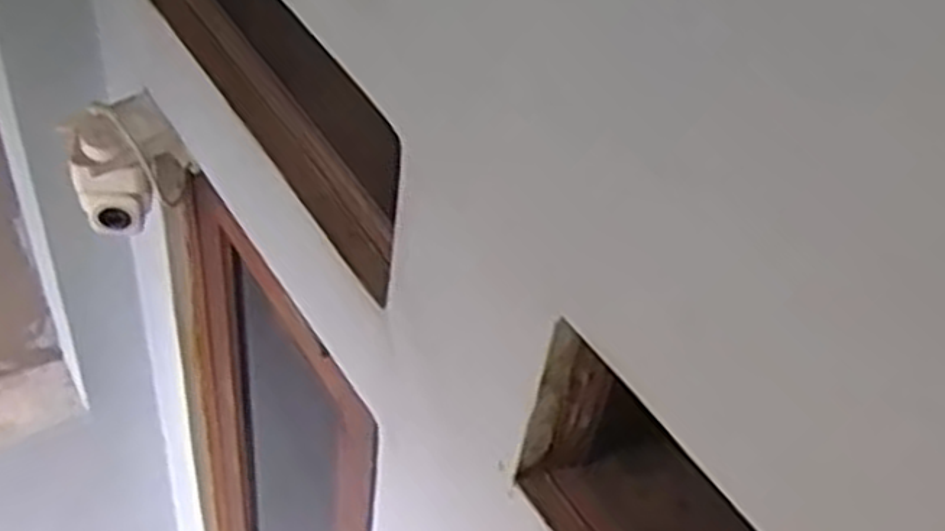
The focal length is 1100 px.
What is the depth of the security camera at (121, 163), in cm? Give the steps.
Opposite edges: (79, 112), (142, 229)
Actual span ≈ 13.4 cm
Span in pixels = √((142 − 79)² + (229 − 112)²) = 133 px
Distance = focal length × actual span ÷ span in pixels = 1100 × 13.4 ÷ 133 = 110.8 cm
